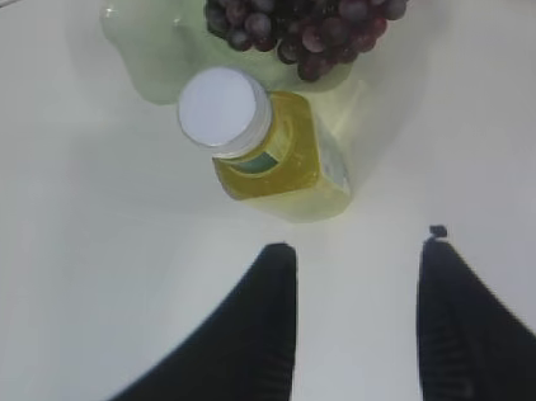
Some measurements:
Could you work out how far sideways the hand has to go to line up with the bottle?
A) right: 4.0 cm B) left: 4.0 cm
B)
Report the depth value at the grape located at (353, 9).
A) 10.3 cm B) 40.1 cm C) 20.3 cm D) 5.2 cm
B)
